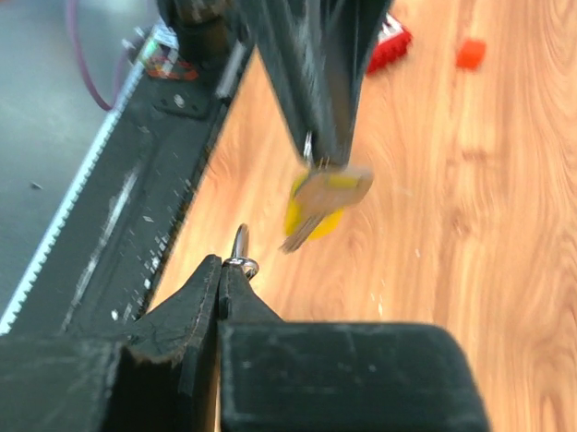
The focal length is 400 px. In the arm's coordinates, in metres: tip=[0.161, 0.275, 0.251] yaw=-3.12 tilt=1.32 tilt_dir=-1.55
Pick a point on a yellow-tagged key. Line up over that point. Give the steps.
Yellow-tagged key: pixel (323, 189)
Spot straight below the gripper: (239, 350)
Error right in the image ~ 0.034 m
Error up in the image ~ 0.015 m
Image right, in the arm's axes = (cos(yaw), sin(yaw)) = (cos(-3.12), sin(-3.12)) = (-1.000, -0.022)
Image up, in the arm's axes = (-sin(yaw), cos(yaw)) = (0.022, -1.000)
Move = error right * image right + error up * image up = 0.034 * (-1.000, -0.022) + 0.015 * (0.022, -1.000) = (-0.034, -0.016) m
New position = tip + move = (0.161, 0.275) + (-0.034, -0.016) = (0.127, 0.259) m
Length of the move = sqrt((-0.034)**2 + (-0.016)**2) = 0.038 m
Lined up before the move (within 0.02 m)? 0.038 >= 0.02, so no
